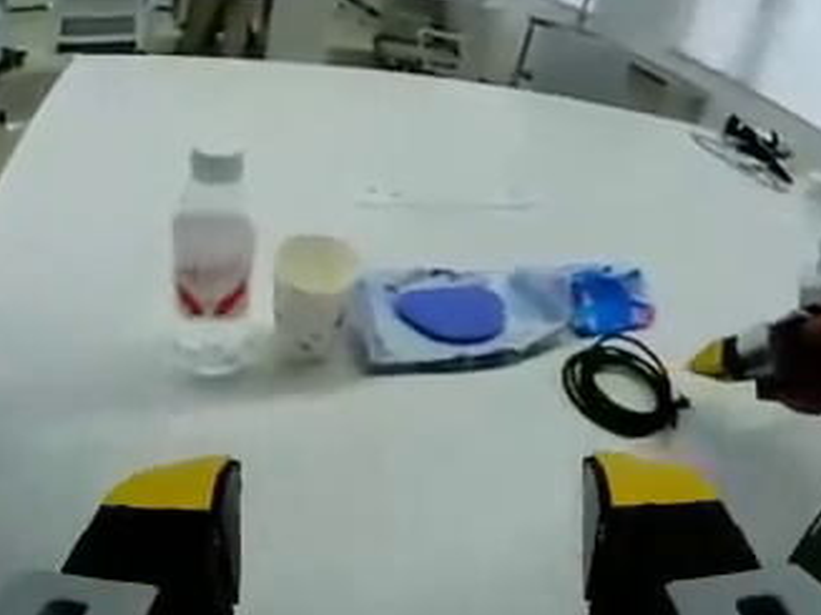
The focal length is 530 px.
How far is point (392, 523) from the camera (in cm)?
30.9
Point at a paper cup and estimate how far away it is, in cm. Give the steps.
Pixel: (312, 277)
Edges: (316, 237), (316, 357)
Apparent span = 357 - 237 = 120 px
Actual span ≈ 9.4 cm
Distance from the camera = focal length * actual span / apparent span = 530 * 9.4 / 120 = 41.5 cm
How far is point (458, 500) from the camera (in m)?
0.334
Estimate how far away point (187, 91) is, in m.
0.854
